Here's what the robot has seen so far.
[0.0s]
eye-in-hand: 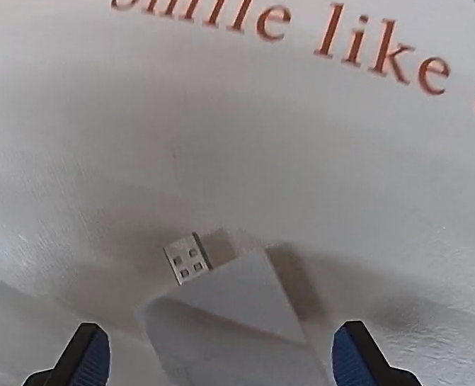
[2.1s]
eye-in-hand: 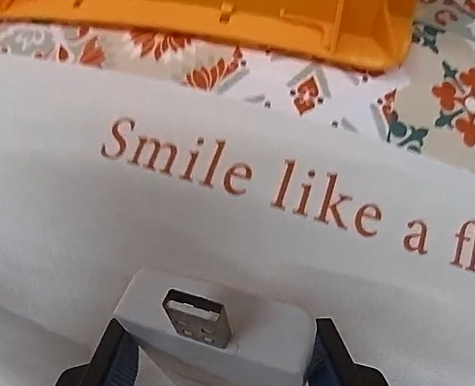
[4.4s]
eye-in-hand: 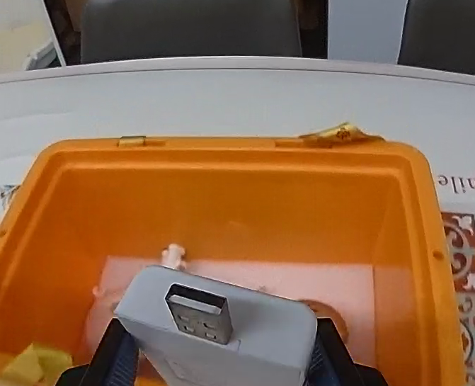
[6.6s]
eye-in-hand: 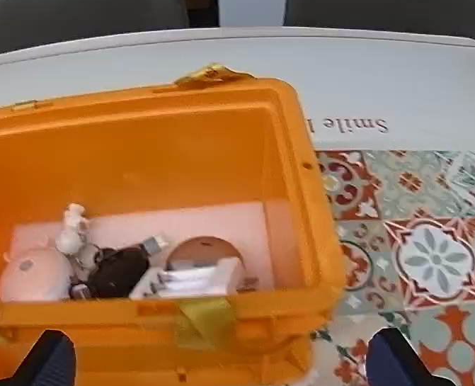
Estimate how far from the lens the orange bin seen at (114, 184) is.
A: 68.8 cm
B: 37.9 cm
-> B
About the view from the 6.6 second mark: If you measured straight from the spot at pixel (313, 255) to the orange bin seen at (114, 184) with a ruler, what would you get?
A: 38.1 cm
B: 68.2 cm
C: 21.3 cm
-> C
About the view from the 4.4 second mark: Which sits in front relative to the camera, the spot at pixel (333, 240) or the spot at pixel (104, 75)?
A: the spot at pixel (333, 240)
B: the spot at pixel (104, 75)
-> A
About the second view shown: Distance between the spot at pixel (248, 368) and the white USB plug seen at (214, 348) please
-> 1.0 cm.
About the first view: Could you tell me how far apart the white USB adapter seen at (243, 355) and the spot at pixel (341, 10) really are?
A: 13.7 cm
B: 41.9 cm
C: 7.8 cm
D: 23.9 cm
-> A
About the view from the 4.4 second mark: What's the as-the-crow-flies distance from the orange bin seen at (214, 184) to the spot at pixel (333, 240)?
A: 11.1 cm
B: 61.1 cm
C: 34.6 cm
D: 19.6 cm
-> A
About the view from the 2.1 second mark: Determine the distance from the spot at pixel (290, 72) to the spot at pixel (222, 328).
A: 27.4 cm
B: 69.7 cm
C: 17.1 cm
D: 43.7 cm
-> C
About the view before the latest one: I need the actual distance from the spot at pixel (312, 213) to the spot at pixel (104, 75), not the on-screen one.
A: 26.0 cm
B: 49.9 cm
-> B
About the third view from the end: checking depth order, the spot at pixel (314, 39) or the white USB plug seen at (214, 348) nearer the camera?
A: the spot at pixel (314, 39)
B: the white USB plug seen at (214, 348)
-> B
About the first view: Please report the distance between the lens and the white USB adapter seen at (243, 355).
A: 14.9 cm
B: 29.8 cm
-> A
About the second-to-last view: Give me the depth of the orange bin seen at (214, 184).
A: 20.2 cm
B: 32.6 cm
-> B
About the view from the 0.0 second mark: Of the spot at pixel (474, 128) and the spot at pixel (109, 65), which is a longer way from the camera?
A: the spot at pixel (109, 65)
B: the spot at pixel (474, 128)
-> A
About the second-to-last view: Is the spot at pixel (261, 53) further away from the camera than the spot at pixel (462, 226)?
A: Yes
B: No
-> A
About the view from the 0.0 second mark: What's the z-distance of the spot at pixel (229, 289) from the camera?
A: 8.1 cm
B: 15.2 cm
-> B
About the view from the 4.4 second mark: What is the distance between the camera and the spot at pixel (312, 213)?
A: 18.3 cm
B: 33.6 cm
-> B
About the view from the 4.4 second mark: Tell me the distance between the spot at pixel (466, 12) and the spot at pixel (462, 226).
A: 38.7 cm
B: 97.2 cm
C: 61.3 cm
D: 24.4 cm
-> A
